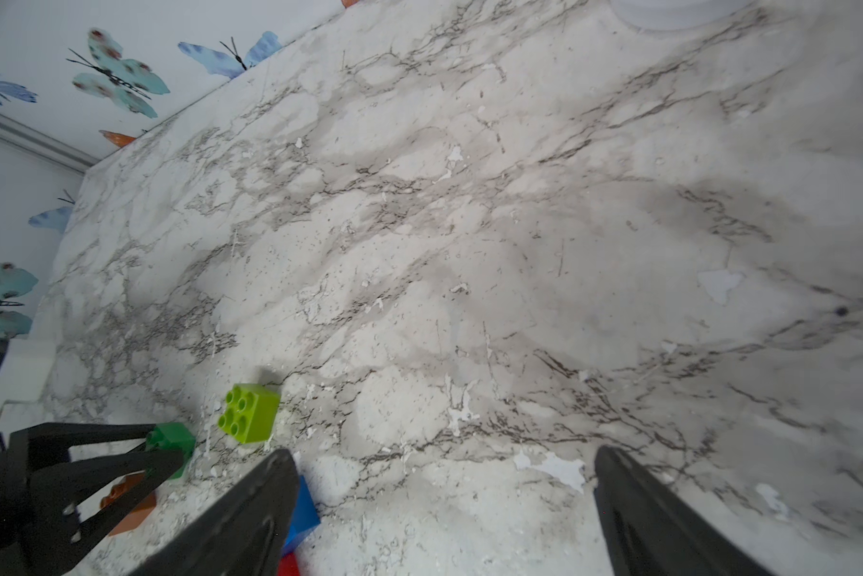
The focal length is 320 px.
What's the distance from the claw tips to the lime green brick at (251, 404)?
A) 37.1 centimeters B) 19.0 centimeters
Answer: B) 19.0 centimeters
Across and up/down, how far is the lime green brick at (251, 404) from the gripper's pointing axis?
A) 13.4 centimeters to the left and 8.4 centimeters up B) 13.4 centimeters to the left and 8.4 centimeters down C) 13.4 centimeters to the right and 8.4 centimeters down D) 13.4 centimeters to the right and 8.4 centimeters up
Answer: B) 13.4 centimeters to the left and 8.4 centimeters down
